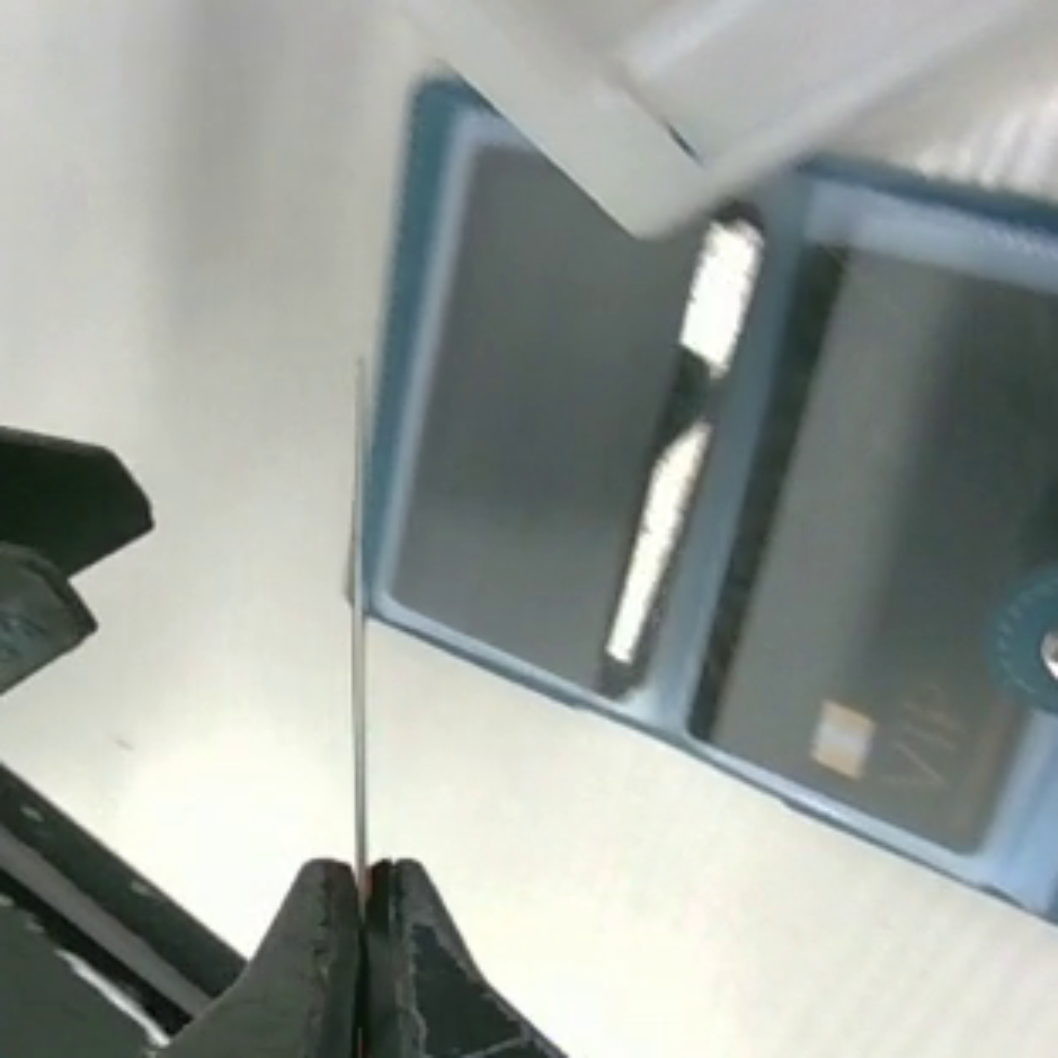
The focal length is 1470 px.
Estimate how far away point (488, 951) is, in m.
0.316
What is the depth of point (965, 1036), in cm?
25.3
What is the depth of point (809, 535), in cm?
23.2
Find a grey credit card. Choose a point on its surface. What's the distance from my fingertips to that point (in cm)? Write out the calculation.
Where the fingertips would meet: pixel (362, 887), depth ~ 15.0 cm
Grey credit card: pixel (958, 403), depth ~ 21.2 cm
Forward = object depth - fingertip depth = 21.2 - 15.0 = 6.2 cm
Right of the fingertips ~ 8.6 cm
Down from the fingertips ~ -6.3 cm
Straight-line distance = sqrt(forward**2 + right**2 + down**2) = sqrt(6.2**2 + 8.6**2 + (-6.3)**2) = 12.3 cm
